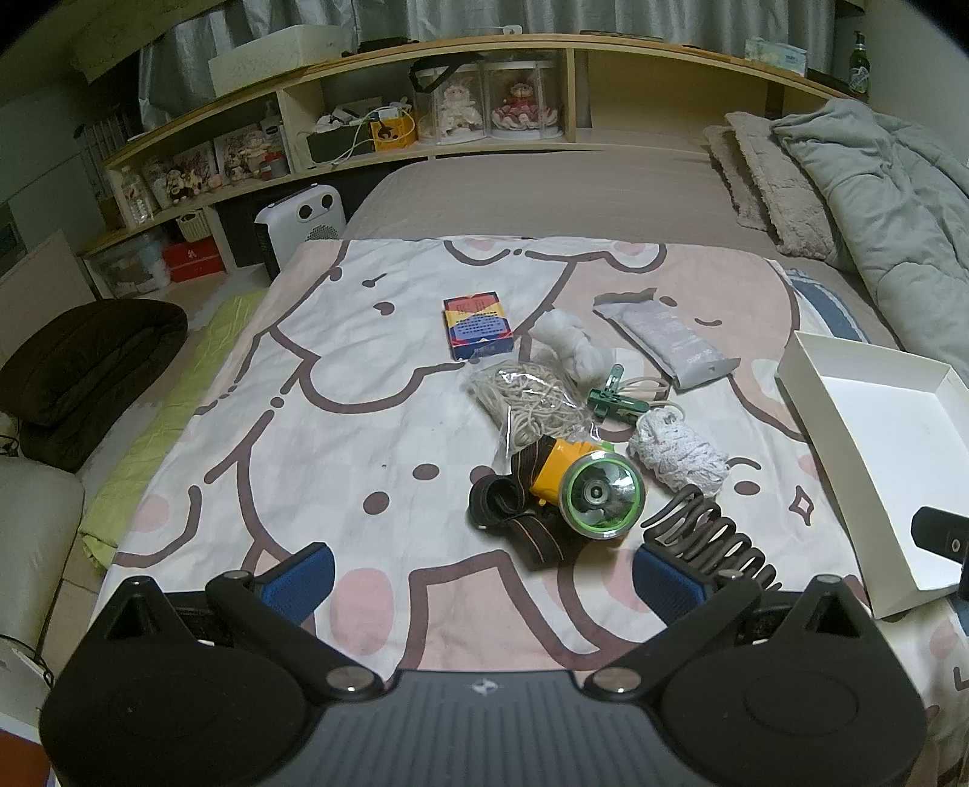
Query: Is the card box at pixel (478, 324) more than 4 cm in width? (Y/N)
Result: Y.
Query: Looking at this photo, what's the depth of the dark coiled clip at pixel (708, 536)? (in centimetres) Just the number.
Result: 24.9
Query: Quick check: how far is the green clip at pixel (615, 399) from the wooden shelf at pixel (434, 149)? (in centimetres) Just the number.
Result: 91.2
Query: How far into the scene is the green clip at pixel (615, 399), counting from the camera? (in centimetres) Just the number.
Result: 35.7
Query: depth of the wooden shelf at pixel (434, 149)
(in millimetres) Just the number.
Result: 926
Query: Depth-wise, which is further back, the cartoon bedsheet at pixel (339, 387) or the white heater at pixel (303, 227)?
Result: white heater
